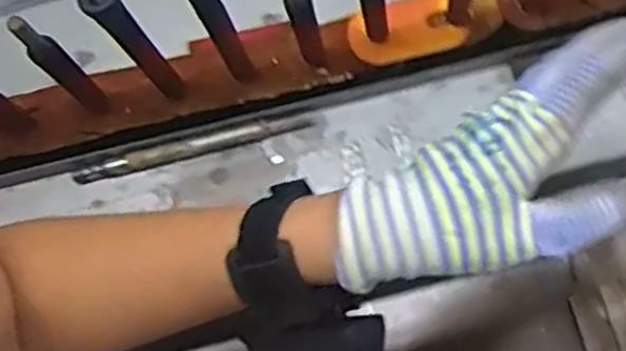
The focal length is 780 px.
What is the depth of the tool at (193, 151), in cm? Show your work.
Edges: (72, 177), (308, 119)
Real size parallel to the image plane: about 17.5 cm
Size in the image = sqrt((308 - 72)^2 + (177 - 119)^2) = 243 px
Distance from the camera = focal length * real size / size in the image = 780 * 17.5 / 243 = 56.2 cm
